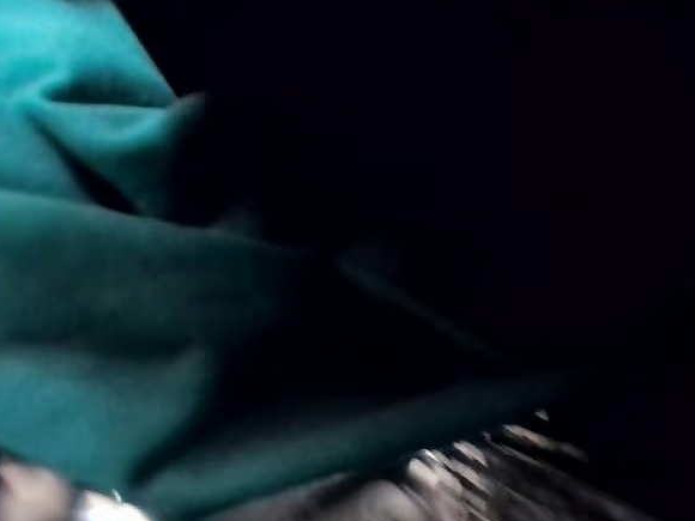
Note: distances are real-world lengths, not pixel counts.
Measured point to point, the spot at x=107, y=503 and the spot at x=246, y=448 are 33 mm apart.
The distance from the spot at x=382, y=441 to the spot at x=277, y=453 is 21 mm.
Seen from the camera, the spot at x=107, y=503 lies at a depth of 77 mm.
